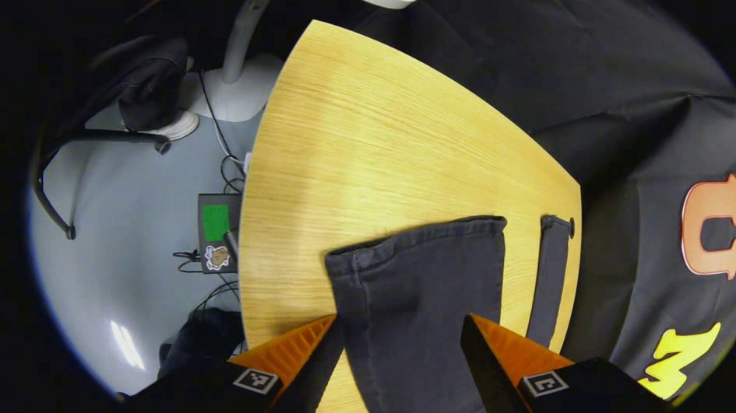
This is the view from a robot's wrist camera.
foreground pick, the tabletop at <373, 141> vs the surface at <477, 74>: The tabletop at <373, 141>
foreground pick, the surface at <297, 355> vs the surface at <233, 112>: The surface at <297, 355>
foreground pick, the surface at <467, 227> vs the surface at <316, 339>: The surface at <316, 339>
